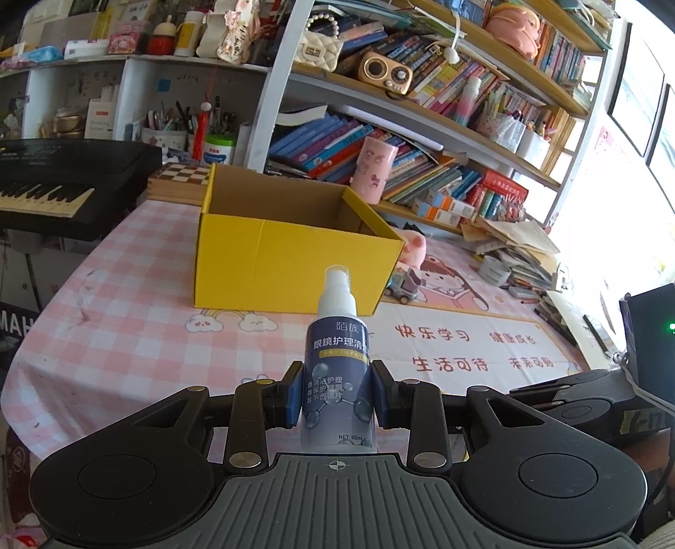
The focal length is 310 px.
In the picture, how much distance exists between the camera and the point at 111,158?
1.716 ft

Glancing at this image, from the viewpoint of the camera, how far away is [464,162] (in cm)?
90.7

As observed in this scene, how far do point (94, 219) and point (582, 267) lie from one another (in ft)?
6.460

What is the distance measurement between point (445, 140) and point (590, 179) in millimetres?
976

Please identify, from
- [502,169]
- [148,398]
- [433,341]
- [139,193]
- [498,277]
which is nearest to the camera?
[148,398]

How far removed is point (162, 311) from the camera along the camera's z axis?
12.27 inches

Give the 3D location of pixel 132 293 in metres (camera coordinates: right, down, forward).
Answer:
(-0.244, 0.003, 0.315)

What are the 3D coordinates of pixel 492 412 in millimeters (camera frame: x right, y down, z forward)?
(43, 34, 77)

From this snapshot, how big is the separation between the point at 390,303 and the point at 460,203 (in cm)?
54.0

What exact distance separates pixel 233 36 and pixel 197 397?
71.6 cm

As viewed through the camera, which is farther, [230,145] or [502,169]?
[502,169]

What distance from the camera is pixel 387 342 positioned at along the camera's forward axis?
39.7 cm

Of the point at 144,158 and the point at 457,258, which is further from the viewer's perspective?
the point at 457,258

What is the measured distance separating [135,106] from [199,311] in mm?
753

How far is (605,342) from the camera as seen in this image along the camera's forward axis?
53.0 centimetres

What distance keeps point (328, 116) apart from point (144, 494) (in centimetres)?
83.5

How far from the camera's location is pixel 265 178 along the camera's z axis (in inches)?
18.48

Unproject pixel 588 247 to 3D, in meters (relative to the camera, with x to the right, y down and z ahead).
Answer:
(1.377, -0.240, 1.328)

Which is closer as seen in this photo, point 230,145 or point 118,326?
point 118,326

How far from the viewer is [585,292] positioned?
3.982 ft

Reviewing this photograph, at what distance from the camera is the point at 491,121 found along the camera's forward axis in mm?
714

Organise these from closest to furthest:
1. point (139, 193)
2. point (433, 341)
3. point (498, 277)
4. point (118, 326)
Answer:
point (118, 326) → point (433, 341) → point (139, 193) → point (498, 277)

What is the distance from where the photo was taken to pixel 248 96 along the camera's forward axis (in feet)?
2.637
